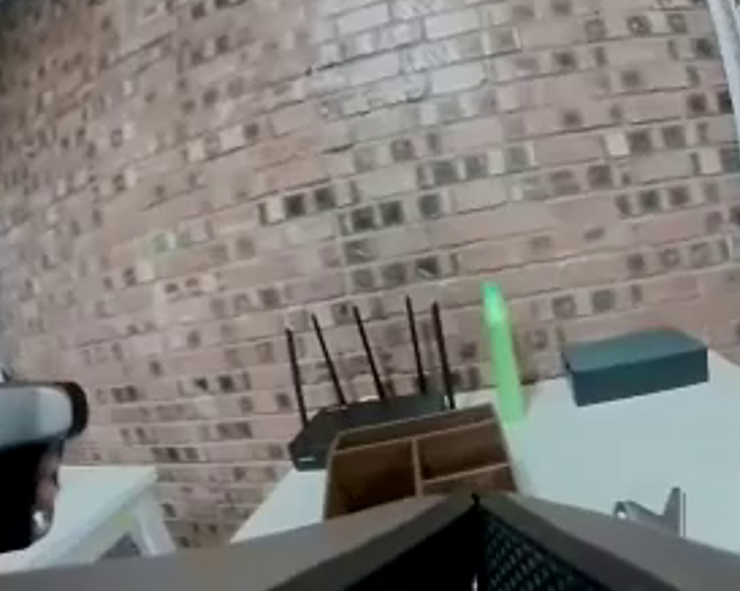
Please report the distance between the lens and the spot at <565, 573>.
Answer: about 5.9 cm
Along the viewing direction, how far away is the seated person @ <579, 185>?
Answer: not in view
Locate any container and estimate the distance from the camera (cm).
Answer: <418, 462>, 40.3 cm
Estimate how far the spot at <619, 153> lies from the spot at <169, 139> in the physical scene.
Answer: about 100.2 cm
